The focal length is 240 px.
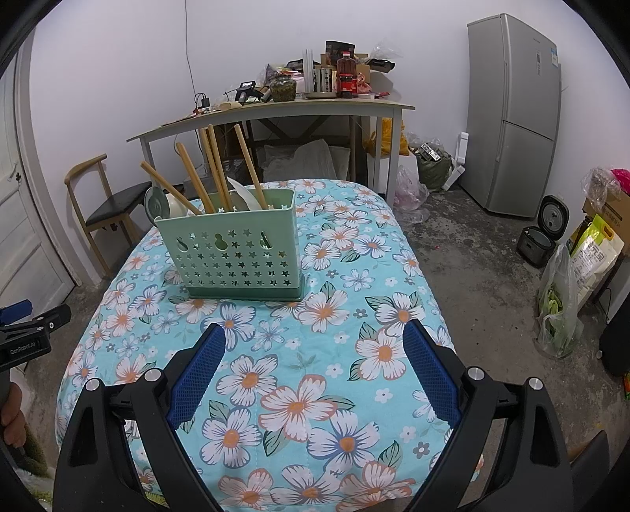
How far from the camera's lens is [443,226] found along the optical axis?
1.390 m

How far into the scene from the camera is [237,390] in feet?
0.759

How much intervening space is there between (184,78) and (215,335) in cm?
253.9

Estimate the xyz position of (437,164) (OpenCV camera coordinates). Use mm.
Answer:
(967, -740, 1586)

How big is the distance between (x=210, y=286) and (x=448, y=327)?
891mm

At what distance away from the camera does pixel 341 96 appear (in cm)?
101.9

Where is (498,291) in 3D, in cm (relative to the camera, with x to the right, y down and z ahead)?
(92.2, 15.6, 93.5)

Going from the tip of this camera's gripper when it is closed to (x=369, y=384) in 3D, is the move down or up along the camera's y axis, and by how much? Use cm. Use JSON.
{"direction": "down", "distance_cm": 9.6}

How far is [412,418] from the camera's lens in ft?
0.635

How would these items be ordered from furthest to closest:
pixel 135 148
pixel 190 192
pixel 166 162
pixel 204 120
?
pixel 166 162, pixel 135 148, pixel 190 192, pixel 204 120

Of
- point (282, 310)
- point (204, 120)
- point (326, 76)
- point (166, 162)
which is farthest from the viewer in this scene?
point (166, 162)

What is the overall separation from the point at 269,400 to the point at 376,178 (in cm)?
138.5

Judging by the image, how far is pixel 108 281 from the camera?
3.605 feet

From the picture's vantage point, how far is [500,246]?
1.204 meters

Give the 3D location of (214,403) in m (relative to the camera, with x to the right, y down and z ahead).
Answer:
(-0.107, 0.157, 0.216)

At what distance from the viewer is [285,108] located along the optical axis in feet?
2.350

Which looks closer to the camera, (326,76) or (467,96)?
(326,76)

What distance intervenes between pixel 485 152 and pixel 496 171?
21.1 cm

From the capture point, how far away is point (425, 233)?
1331 millimetres

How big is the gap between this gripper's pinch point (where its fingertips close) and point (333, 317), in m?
0.181

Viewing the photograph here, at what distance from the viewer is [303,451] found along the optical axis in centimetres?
17.9

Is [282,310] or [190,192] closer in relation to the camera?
[282,310]

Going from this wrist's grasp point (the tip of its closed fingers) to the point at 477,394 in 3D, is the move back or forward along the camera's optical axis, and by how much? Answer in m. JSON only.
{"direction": "back", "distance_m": 0.073}

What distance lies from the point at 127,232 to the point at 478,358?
2.098m

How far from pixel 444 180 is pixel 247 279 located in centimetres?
196.9

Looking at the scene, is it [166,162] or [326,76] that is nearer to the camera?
[326,76]

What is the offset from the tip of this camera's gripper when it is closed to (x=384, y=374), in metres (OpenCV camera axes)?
(0.078, 0.089, 0.107)
